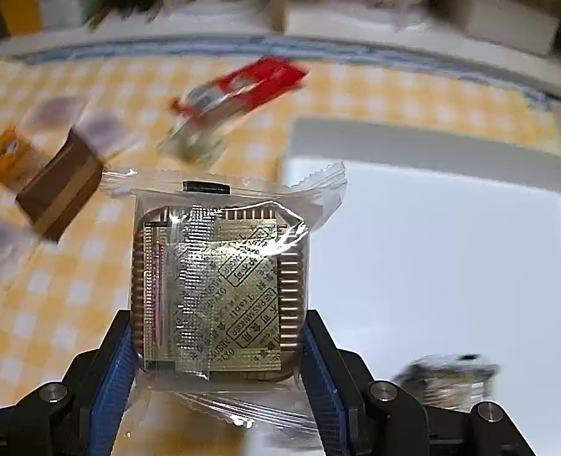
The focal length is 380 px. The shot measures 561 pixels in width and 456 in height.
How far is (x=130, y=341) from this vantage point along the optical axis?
0.096 m

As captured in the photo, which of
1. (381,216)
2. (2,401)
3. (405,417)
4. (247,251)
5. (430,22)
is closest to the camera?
(405,417)

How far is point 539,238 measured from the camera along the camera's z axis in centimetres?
29.7

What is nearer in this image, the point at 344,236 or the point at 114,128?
the point at 344,236

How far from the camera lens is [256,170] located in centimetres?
32.2

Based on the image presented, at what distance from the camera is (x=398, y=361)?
243mm

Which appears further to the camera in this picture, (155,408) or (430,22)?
(430,22)

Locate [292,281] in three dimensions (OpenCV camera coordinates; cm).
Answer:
(0.3, 1.5, 10.7)

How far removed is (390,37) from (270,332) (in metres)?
0.463

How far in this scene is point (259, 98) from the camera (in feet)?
1.149

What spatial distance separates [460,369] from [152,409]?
0.670ft

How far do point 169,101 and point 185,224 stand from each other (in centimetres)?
29.9

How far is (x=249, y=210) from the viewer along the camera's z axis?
10.9 cm

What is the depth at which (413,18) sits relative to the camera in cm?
45.2

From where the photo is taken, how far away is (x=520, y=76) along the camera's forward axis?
0.418 metres

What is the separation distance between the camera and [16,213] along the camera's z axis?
0.284 m

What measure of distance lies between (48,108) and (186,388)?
0.387m

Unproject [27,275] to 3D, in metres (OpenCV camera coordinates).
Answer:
(-0.205, 0.040, 0.257)

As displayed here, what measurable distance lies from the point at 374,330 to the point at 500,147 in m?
0.200

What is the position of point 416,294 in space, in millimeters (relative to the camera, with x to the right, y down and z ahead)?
(104, 49, 269)

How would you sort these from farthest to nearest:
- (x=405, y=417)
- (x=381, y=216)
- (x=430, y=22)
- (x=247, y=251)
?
(x=430, y=22) > (x=381, y=216) > (x=247, y=251) > (x=405, y=417)

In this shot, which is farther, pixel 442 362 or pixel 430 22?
pixel 430 22

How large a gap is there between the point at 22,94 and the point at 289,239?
0.444 metres
